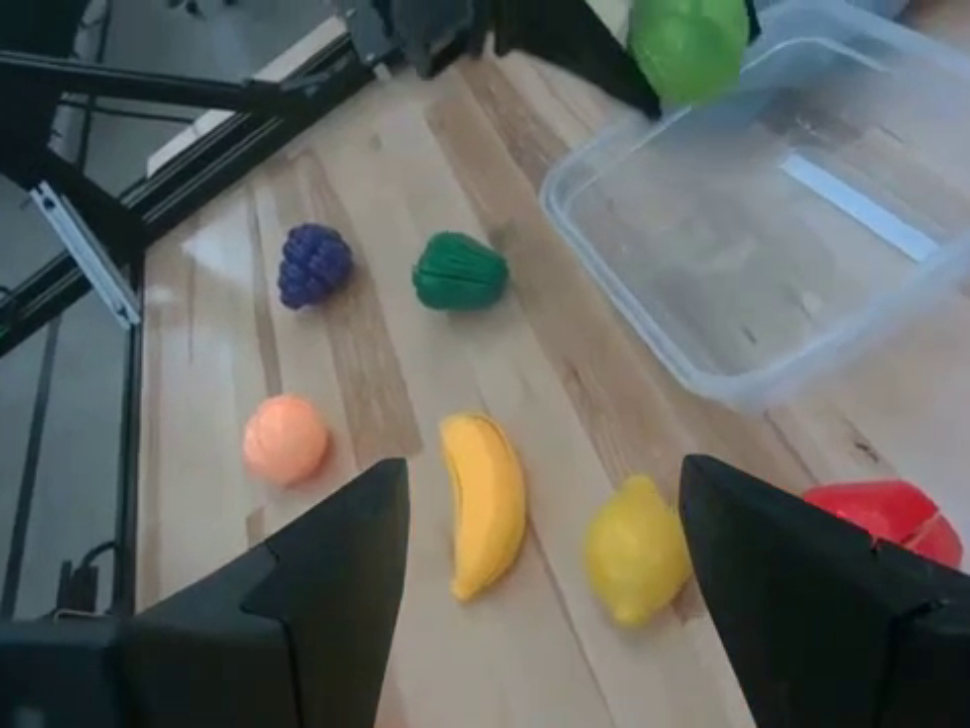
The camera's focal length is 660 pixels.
Question: If you cut the photo vertically between the banana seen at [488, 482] and the yellow fruit seen at [635, 544], would the yellow fruit seen at [635, 544] be on the left-hand piece?
Answer: no

Question: Drawing a vertical line through the yellow fruit seen at [635, 544], how many of the banana and the yellow fruit seen at [635, 544] lie strictly to its right in the picture: one or none?
Answer: none

